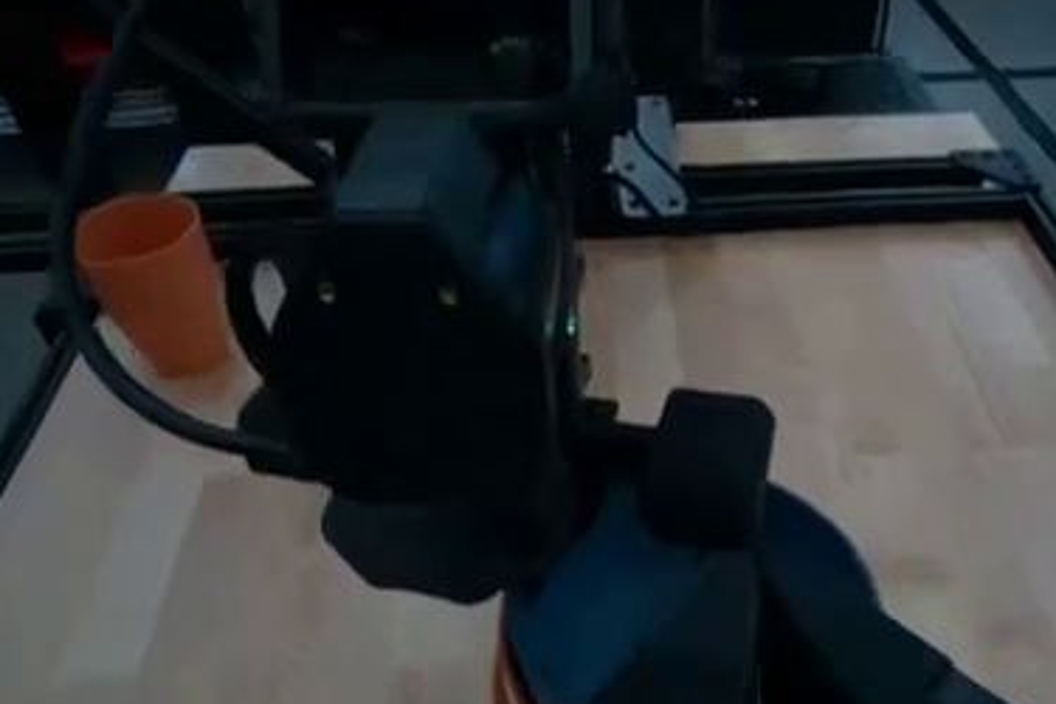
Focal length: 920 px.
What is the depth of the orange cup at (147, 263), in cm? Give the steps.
Physical span ≈ 12.2 cm
Opposite edges: (123, 195), (188, 375)
Span in pixels = √((188 − 123)² + (375 − 195)²) = 191 px
Distance from the camera = focal length × physical span ÷ span in pixels = 920 × 12.2 ÷ 191 = 58.8 cm
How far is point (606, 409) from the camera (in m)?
0.327
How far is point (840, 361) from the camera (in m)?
0.640
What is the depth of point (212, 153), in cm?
83.0
